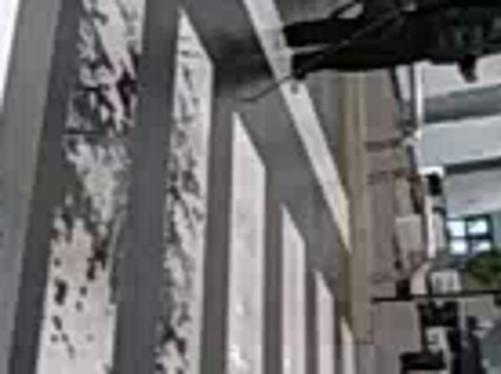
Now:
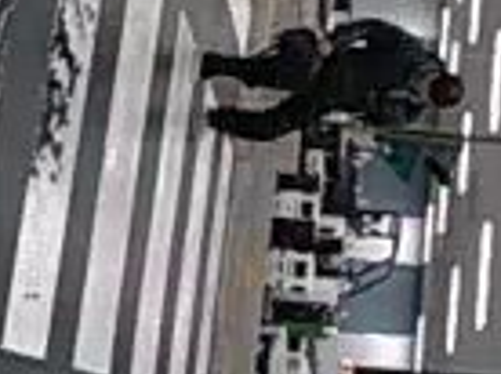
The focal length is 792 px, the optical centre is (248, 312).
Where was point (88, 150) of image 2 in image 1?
[212, 347]
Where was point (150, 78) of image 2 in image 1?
[262, 269]
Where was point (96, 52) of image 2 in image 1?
[208, 250]
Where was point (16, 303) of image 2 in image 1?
out of view
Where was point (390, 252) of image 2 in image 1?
out of view
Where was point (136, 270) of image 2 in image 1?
out of view
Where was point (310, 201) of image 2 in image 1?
out of view
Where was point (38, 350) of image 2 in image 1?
out of view
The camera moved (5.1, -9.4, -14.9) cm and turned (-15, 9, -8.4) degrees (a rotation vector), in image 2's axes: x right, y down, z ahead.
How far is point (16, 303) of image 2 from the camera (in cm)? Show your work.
In image 1: out of view, so can't triangulate
Depth ~ 276.1 cm
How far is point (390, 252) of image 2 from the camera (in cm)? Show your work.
In image 1: out of view, so can't triangulate
Depth ~ 1155.7 cm
